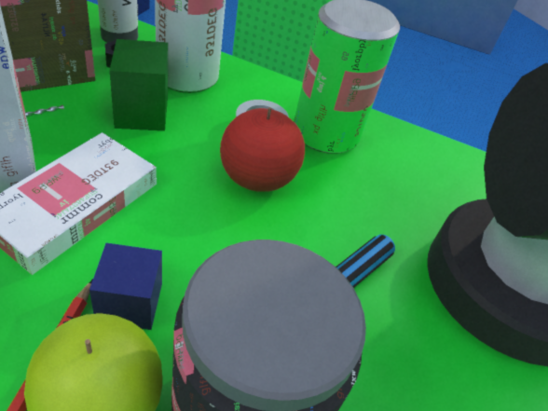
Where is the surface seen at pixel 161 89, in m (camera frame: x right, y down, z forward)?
(-0.098, -0.101, 0.441)

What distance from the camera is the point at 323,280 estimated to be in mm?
235

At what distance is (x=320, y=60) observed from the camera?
42.8cm

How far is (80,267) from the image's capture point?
35.6 centimetres

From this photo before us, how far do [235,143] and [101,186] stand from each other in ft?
0.36

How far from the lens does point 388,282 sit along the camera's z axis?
0.39 m

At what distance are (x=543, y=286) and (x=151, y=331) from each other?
0.834 feet

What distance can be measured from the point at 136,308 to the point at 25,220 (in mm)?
111

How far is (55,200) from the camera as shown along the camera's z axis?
367 mm

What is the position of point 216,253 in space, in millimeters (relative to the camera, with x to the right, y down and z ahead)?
(-26, 22, 236)

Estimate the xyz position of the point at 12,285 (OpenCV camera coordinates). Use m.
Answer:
(-0.178, 0.055, 0.337)

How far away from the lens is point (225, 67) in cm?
56.5

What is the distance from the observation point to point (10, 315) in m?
0.32

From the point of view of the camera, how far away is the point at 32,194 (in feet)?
1.21

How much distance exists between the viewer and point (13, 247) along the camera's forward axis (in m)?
0.34
